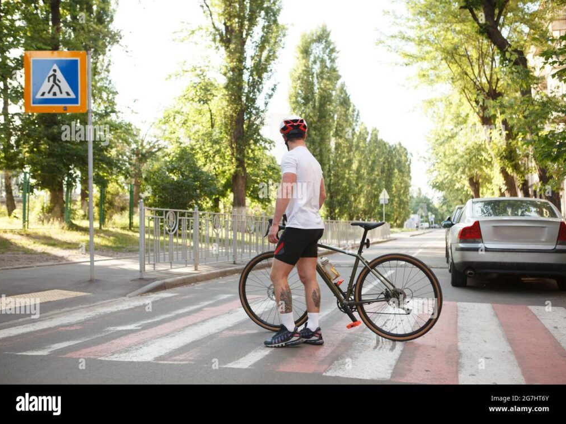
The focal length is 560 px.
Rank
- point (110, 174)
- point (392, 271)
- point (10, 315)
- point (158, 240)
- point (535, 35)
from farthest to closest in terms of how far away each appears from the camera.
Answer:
point (110, 174) > point (535, 35) > point (158, 240) > point (10, 315) > point (392, 271)

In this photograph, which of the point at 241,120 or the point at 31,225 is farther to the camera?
the point at 241,120

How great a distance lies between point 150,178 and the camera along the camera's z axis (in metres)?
24.1

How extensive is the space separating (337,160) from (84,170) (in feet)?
80.0

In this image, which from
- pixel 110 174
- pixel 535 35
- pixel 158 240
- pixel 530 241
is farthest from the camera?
pixel 110 174

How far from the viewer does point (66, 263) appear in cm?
1237

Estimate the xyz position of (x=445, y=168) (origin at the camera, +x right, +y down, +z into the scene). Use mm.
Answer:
(8862, -2374, 30868)

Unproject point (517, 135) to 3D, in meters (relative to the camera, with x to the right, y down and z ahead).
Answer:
(6.90, -2.26, 16.63)

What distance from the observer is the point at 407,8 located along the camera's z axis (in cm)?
2099

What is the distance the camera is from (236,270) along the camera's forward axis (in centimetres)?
1273

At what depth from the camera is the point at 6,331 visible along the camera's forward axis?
6.00 m

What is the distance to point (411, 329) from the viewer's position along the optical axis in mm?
5435

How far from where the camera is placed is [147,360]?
465 centimetres

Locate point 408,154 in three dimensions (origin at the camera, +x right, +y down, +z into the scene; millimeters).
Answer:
(17761, -8186, 79581)

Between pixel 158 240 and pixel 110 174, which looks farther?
pixel 110 174

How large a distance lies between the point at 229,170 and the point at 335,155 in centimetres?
1536

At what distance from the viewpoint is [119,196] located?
87.4ft

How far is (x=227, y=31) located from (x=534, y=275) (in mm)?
21860

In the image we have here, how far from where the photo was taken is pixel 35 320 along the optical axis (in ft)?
21.8

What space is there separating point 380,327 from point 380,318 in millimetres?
81

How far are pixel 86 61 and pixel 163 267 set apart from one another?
13.7ft

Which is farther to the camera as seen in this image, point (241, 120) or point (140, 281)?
point (241, 120)

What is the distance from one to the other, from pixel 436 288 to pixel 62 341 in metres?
3.62
